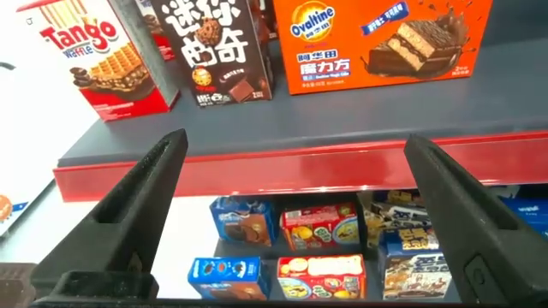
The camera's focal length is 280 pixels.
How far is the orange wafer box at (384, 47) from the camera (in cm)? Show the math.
Actual size ≈ 17.4 cm
Endpoints: (282, 47), (479, 47)
Apparent size = 479 - 282 = 197 px
Depth = focal length · actual size / apparent size = 280 · 17.4 / 197 = 24.7 cm
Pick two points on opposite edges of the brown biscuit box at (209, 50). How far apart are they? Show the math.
Actual size ≈ 9.4 cm
Endpoints: (174, 54), (265, 45)
Apparent size = √((265 - 174)² + (54 - 45)²) = 91 px
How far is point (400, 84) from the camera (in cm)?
27.8
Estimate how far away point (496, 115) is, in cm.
22.2
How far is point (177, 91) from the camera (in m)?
0.356
